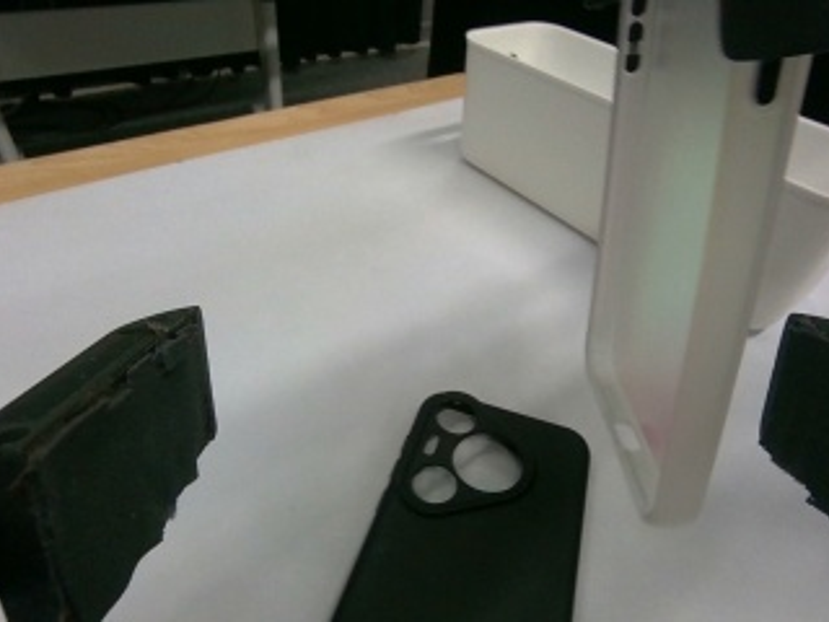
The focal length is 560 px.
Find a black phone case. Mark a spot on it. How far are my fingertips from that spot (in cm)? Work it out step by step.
Where the fingertips would meet: pixel (483, 349), depth ~ 11.4 cm
Black phone case: pixel (470, 532), depth ~ 20.9 cm
Ahead = object depth - fingertip depth = 20.9 - 11.4 = 9.5 cm
Right of the fingertips ~ 0.3 cm
Down from the fingertips ~ 7.5 cm
Total distance = sqrt(ahead**2 + right**2 + down**2) = sqrt(9.5**2 + 0.3**2 + 7.5**2) = 12.1 cm
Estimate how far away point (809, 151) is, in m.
0.347
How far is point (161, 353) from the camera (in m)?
0.074
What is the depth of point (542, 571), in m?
0.201
